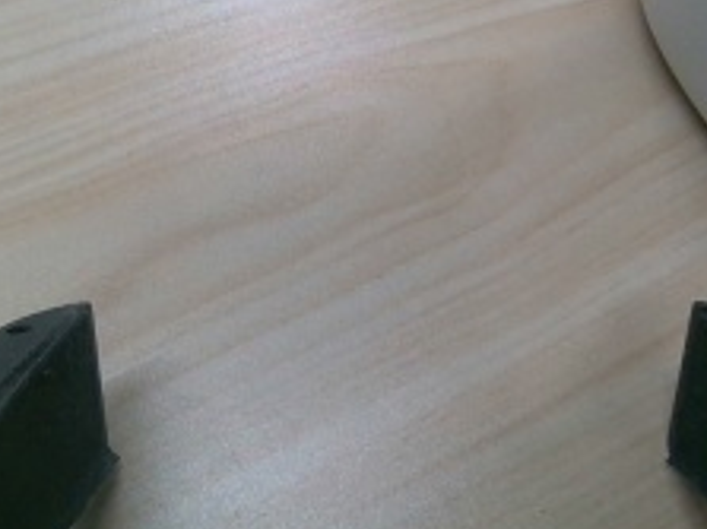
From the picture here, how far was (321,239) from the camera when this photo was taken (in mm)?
126

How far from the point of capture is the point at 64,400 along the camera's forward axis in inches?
3.14

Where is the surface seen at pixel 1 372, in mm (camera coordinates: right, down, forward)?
(-37, 11, 70)

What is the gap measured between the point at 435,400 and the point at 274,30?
0.291 feet

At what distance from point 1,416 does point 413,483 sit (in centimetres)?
6.2

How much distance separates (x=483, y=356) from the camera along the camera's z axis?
0.117 metres

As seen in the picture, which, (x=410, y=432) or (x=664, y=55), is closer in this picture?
(x=410, y=432)

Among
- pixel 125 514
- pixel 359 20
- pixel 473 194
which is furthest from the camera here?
pixel 359 20

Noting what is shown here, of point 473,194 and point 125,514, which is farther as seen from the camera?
point 473,194

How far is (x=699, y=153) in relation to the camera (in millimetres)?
141

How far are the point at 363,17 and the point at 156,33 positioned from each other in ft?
0.148

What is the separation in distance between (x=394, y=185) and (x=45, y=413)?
0.078 meters

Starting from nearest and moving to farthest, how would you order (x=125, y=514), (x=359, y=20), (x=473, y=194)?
(x=125, y=514)
(x=473, y=194)
(x=359, y=20)

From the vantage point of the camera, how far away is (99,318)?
116mm

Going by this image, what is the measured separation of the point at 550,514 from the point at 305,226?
64mm

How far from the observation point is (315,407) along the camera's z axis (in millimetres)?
111

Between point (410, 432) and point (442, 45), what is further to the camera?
point (442, 45)

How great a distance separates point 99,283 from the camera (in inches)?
4.68

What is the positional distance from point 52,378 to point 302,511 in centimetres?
4.5

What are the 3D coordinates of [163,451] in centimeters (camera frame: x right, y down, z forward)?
(-3.0, 2.9, 10.6)

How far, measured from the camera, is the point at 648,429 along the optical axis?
11.2 cm

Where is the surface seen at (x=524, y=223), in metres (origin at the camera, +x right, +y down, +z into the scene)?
(0.032, -0.008, 0.130)

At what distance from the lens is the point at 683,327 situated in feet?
0.400
